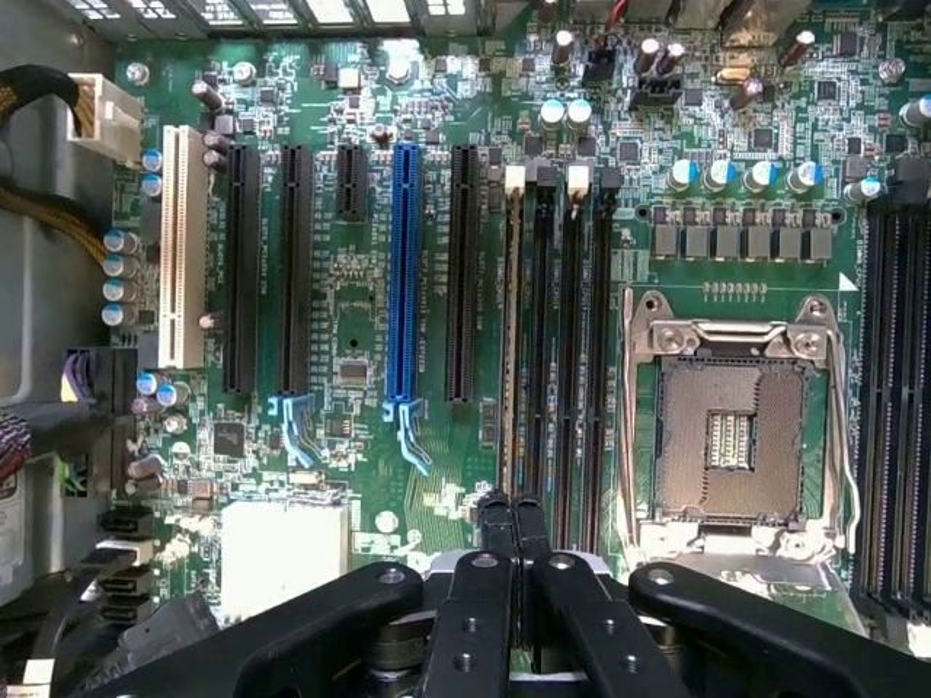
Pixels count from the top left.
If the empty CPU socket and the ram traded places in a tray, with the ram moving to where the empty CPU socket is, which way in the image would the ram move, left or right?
right
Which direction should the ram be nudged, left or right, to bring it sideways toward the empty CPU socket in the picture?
right
